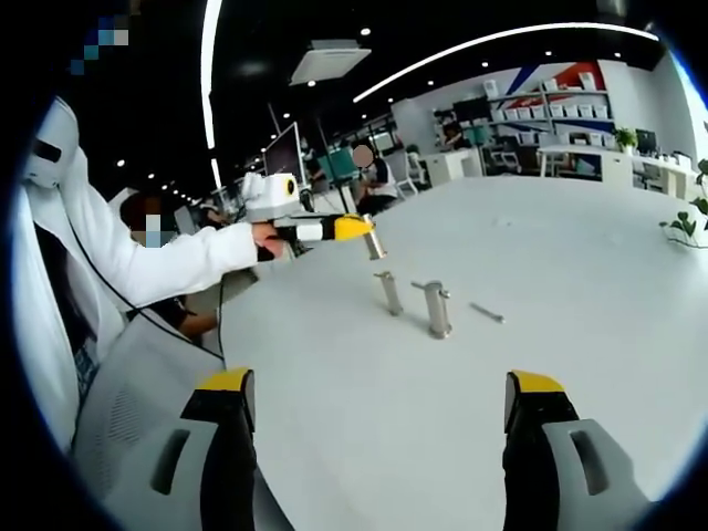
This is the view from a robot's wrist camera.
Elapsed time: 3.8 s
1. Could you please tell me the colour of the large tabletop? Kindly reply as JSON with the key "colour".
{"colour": "white"}
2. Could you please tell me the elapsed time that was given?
3.8 s
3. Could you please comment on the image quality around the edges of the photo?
The edges are curved and darkened by strong wide-angle lens distortion.
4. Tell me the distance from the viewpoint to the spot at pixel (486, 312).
It's about 25.8 centimetres away.
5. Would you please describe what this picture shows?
A wide-angle view of an office shows a large table with several small metal parts on it, two gripper jaws in the foreground, and a person in a light hooded top holding a yellow-tipped gripping device on the left.
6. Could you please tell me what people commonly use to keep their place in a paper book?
A bookmark
